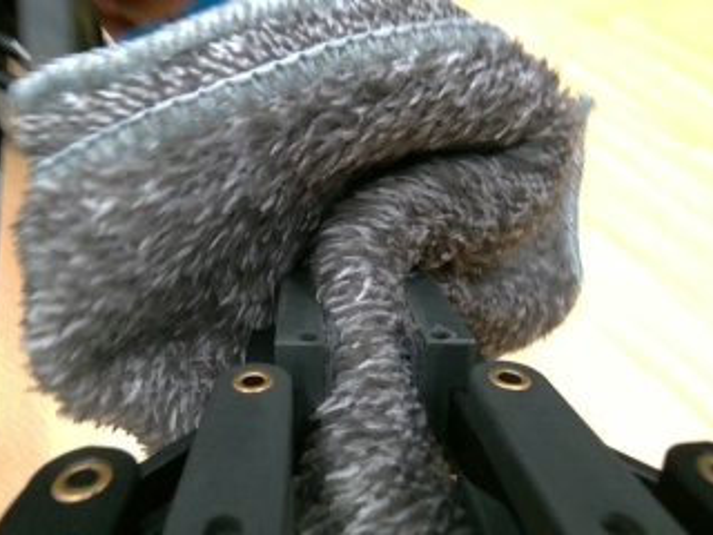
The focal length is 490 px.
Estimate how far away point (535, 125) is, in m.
0.091
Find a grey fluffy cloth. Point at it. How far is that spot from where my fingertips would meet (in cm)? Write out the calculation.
Where the fingertips would meet: at (351, 295), depth ~ 11.2 cm
Grey fluffy cloth: at (342, 137), depth ~ 8.2 cm
Forward = object depth - fingertip depth = 8.2 - 11.2 = -3.0 cm
Right of the fingertips ~ -0.4 cm
Down from the fingertips ~ -2.8 cm
Total distance = sqrt(forward**2 + right**2 + down**2) = sqrt((-3.0)**2 + (-0.4)**2 + (-2.8)**2) = 4.1 cm
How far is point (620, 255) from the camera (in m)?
0.210
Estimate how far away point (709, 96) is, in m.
0.292
